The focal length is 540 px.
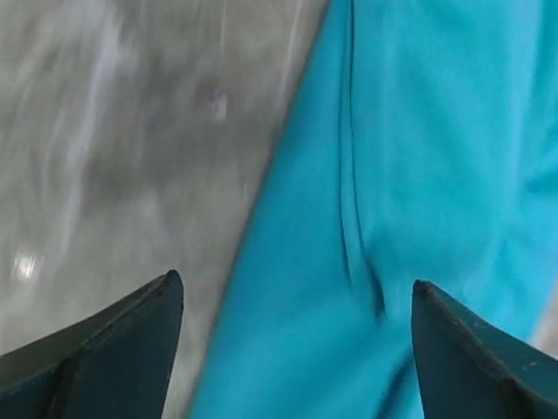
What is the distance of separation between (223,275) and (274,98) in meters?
0.075

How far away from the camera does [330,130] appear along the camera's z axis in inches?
8.64

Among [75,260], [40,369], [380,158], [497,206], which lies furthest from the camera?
[497,206]

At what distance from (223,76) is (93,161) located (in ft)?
0.182

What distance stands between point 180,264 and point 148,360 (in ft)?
0.314

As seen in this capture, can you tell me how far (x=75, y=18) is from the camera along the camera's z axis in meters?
0.177

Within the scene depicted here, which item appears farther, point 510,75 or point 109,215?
point 510,75

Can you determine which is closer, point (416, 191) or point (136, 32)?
point (136, 32)

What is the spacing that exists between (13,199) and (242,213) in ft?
0.272

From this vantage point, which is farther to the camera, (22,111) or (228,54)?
(228,54)

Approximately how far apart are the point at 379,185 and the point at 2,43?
6.04 inches

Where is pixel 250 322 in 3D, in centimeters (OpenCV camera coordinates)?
(-1.2, 4.9, 23.3)

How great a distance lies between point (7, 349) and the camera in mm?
196

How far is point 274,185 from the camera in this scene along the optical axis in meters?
0.220

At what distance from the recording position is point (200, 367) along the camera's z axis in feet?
0.771

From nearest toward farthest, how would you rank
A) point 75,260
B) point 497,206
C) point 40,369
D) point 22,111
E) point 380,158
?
point 40,369
point 22,111
point 75,260
point 380,158
point 497,206

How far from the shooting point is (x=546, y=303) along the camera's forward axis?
1.028ft

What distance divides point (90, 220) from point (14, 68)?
0.055m

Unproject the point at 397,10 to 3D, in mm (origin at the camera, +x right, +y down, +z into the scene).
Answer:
(48, -80, 217)

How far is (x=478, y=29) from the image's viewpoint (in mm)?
233

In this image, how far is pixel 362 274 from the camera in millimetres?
250

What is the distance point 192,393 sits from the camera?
237 millimetres

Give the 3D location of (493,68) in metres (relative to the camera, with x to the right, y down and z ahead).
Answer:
(0.098, -0.064, 0.242)
